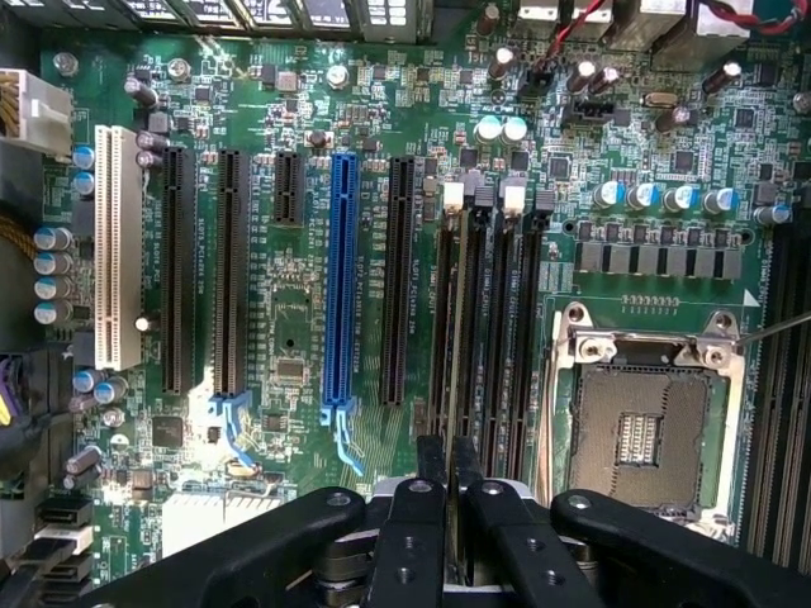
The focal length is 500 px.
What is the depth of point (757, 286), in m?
0.186
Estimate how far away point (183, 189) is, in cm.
17.5
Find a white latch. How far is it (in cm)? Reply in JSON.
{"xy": [453, 193], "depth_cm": 16.6}
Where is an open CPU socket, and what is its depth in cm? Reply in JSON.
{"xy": [640, 432], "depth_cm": 19.0}
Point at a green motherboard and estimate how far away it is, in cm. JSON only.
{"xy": [293, 291], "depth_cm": 18.7}
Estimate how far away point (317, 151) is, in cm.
18.3
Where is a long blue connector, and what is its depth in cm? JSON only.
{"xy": [340, 280], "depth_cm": 18.0}
